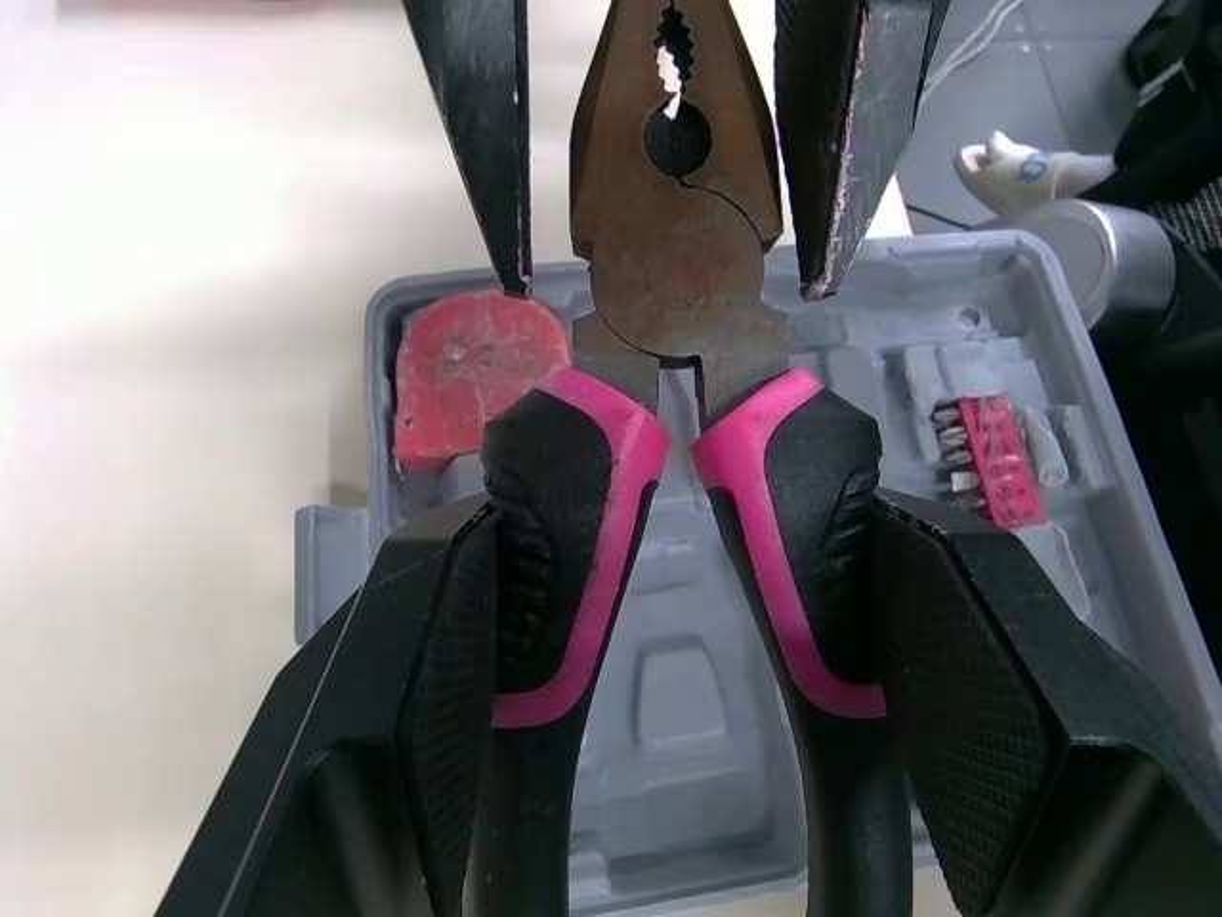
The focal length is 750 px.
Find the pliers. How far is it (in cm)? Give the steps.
Pixel: (676, 190)
Edge pixels: (483, 459), (878, 456)
Span in the image = √((878 − 483)² + (459 − 456)²) = 395 px
Real span ≈ 4.4 cm
Depth = focal length × real span / span in the image = 750 × 4.4 / 395 = 8.4 cm
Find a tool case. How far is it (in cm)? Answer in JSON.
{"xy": [690, 816], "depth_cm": 21.2}
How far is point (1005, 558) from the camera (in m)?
0.073
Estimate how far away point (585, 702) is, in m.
0.092
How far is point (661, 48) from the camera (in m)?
0.092
